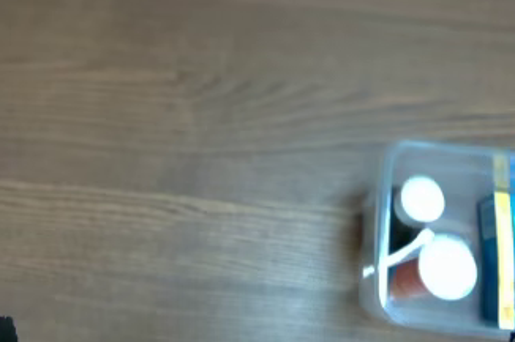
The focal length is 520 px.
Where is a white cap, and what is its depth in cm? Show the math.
Position in the image: (449, 270)
Edges: (447, 235), (447, 300)
Apparent size = 300 - 235 = 65 px
Physical size ≈ 3.8 cm
Distance = focal length × physical size / apparent size = 520 × 3.8 / 65 = 30.4 cm
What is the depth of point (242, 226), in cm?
45.1
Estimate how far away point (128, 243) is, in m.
0.44
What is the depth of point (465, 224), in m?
0.46
